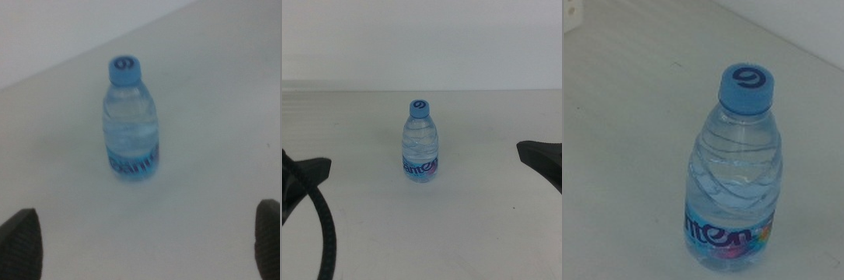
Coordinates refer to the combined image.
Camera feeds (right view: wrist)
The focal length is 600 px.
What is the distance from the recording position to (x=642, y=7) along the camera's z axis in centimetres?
69.7

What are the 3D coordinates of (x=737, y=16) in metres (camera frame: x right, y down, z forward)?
(0.038, -0.141, 0.692)

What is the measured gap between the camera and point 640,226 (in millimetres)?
475

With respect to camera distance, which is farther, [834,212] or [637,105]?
[637,105]

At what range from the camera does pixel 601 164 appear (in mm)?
520

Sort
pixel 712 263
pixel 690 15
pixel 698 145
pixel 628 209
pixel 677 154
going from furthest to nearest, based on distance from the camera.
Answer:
pixel 690 15, pixel 677 154, pixel 628 209, pixel 712 263, pixel 698 145

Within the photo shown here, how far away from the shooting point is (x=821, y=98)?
1.955ft

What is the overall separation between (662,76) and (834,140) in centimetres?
18.2

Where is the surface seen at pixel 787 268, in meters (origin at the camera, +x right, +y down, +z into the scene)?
(0.064, 0.098, 0.452)

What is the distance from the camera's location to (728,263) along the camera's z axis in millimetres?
428

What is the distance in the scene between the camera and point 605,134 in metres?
0.545

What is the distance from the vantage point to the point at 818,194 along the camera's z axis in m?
0.506

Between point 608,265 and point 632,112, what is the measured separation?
0.561 ft

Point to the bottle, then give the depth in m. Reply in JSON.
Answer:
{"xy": [737, 166], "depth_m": 0.361}

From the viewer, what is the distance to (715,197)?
378 millimetres

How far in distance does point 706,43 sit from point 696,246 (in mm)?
290

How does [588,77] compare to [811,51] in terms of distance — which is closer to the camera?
[588,77]

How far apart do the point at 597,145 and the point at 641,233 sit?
0.105 m
